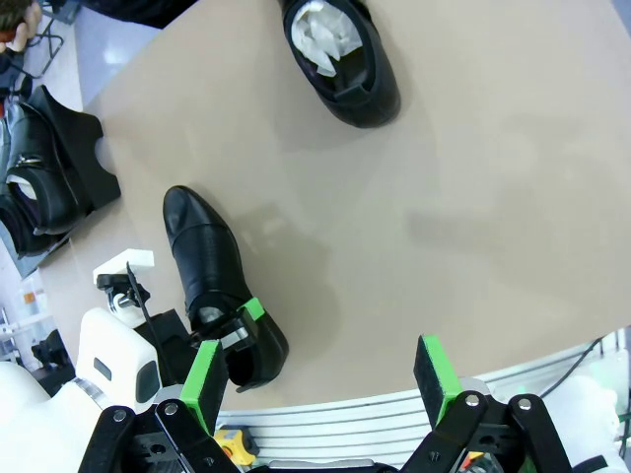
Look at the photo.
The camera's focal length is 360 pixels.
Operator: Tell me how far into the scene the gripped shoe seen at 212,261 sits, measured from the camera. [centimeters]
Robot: 40.5
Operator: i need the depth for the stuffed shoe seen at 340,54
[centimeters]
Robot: 31.6
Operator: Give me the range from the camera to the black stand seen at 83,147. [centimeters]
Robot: 48.1
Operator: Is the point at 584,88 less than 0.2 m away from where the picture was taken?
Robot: No
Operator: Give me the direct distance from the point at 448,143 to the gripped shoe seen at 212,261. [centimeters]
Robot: 29.0
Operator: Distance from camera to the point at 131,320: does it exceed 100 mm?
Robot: Yes
